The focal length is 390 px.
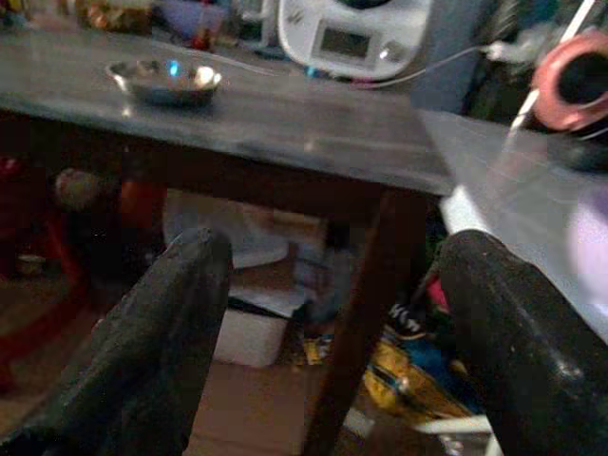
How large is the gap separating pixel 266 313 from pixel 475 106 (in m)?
0.67

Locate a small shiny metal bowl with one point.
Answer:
[163, 80]

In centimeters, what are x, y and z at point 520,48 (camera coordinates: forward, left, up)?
(69.6, -38.9, 31.4)

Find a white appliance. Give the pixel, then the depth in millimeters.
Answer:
[351,32], 709 millimeters

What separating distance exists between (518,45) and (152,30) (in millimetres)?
716

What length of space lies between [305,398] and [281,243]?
0.37 m

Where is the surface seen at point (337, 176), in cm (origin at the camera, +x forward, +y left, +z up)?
(41.6, -3.6, 5.0)

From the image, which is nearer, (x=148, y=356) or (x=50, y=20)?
(x=148, y=356)

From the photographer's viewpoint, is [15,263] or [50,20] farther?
[15,263]

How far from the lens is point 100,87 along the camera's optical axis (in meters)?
0.46

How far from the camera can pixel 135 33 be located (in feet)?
2.46

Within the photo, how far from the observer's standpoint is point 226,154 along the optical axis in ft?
1.37

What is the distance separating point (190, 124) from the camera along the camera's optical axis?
41.4 cm

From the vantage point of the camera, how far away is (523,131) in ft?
2.16

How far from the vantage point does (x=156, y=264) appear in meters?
0.08

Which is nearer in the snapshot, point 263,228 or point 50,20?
point 50,20

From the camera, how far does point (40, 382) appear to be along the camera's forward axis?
0.84 meters

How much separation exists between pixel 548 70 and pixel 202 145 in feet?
1.78

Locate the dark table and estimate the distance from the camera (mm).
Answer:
(286, 124), 463 mm

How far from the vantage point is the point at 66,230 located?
86.6 centimetres
